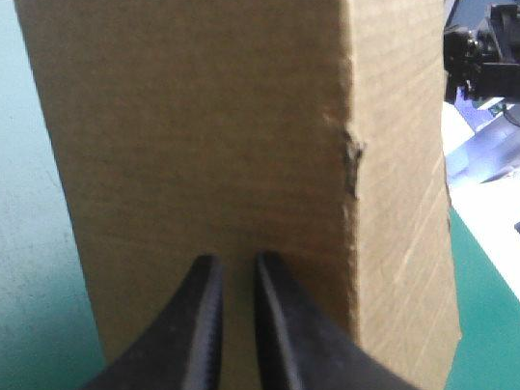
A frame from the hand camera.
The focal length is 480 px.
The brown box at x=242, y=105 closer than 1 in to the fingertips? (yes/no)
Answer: no
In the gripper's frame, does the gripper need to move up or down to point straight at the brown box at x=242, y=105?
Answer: up
